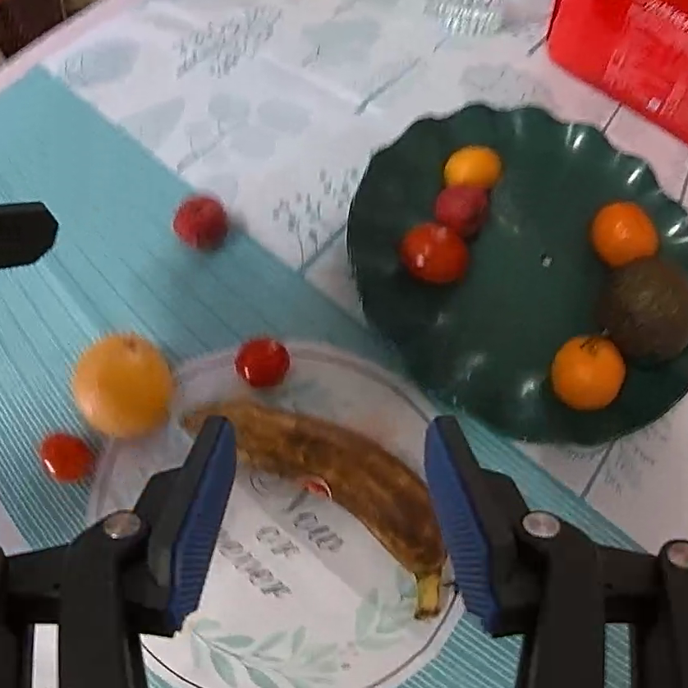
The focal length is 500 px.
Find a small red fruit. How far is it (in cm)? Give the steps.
Position in the image: (263, 361)
Edge pixels: (234, 363), (291, 363)
Size in pixels = 291 - 234 = 57 px
Actual size ≈ 2.9 cm
Distance from the camera = focal length * actual size / size in pixels = 500 * 2.9 / 57 = 25.4 cm
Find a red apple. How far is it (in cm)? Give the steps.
Position in the image: (201, 222)
Edge pixels: (193, 248), (210, 195)
Size in pixels = sqrt((210 - 193)^2 + (248 - 195)^2) = 56 px
Actual size ≈ 3.3 cm
Distance from the camera = focal length * actual size / size in pixels = 500 * 3.3 / 56 = 29.5 cm
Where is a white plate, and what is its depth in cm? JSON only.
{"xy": [295, 636], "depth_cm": 20.4}
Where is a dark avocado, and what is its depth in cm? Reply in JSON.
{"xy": [653, 308], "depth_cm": 21.8}
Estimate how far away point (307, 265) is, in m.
0.301
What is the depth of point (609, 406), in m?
0.234
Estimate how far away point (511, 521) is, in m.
0.079
